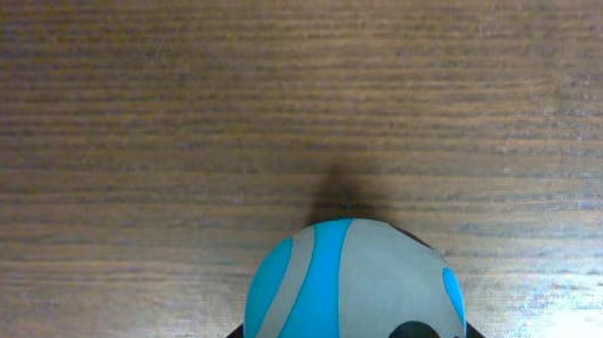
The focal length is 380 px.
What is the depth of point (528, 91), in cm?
11.3
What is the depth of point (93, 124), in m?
0.117
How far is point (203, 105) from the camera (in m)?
0.115
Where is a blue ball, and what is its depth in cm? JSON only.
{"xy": [355, 322], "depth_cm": 6.8}
